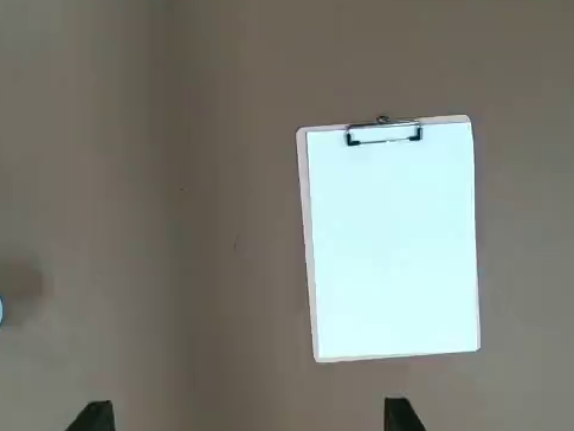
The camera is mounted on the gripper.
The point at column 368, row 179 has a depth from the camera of sixty centimetres.
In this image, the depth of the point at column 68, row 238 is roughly sixty centimetres.
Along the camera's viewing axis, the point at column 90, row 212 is sixty centimetres out.
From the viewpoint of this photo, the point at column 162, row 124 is sixty centimetres away.
